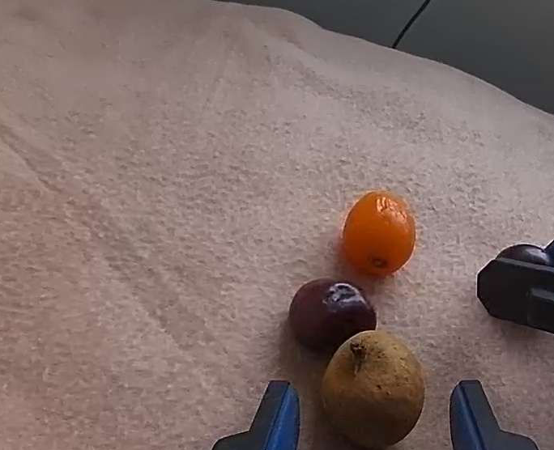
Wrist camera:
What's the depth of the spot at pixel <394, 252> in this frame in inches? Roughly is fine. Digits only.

6

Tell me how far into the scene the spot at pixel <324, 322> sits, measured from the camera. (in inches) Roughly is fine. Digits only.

5

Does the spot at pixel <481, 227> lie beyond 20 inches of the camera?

no

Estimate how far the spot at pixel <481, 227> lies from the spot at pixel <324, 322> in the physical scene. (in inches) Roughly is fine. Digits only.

4

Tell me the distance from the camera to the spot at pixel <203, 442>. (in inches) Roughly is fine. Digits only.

4

